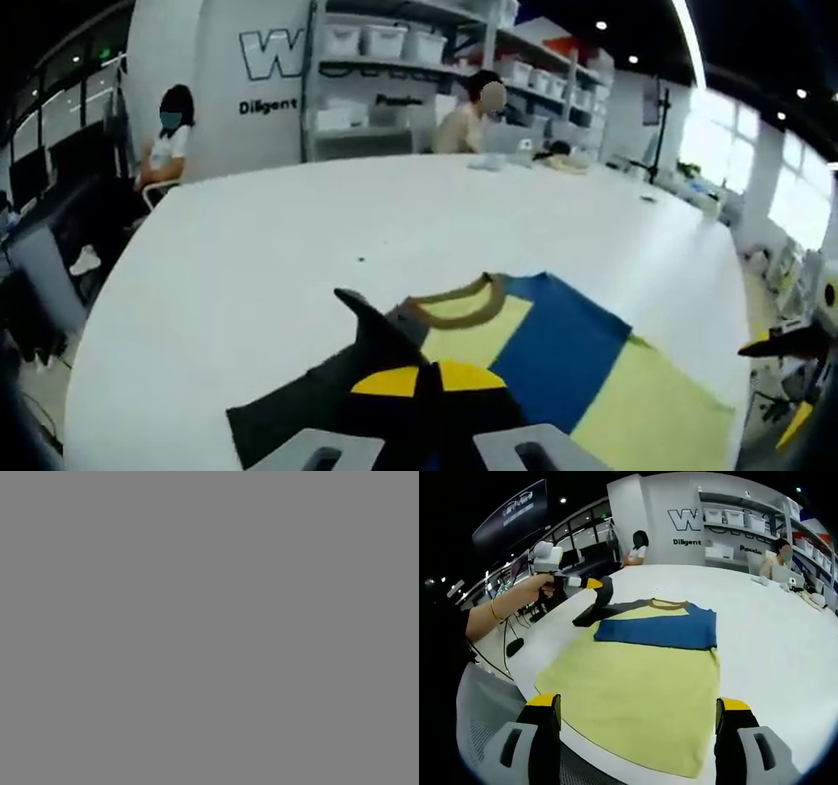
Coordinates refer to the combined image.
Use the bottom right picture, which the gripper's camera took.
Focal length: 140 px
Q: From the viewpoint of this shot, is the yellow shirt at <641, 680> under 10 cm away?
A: nope
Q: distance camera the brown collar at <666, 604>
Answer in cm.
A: Close to 42.6 cm.
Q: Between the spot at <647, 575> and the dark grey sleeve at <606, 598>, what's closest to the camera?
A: Looks like the dark grey sleeve at <606, 598>.
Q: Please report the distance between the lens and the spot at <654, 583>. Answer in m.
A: About 0.638 m.
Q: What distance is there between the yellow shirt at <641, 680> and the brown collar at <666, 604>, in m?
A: Around 0.275 m.
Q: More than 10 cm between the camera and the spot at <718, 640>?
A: yep
